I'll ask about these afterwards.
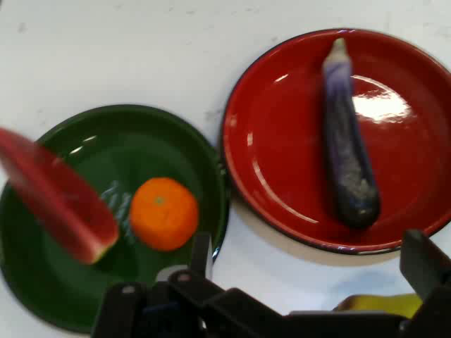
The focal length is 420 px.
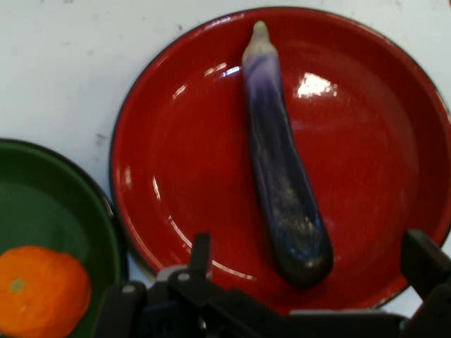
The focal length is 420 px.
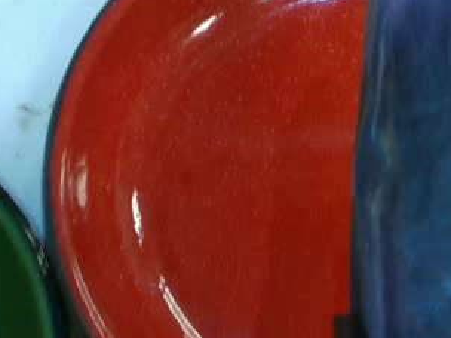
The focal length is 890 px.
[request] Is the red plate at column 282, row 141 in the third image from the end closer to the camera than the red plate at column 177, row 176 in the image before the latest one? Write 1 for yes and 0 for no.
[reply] 0
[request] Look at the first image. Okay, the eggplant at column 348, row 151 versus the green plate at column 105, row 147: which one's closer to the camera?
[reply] The eggplant.
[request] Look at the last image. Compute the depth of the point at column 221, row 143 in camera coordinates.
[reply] 0.348 m.
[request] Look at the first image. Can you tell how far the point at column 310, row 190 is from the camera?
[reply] 0.423 m.
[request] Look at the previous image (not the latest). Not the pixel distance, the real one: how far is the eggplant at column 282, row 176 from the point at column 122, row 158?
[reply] 0.116 m.
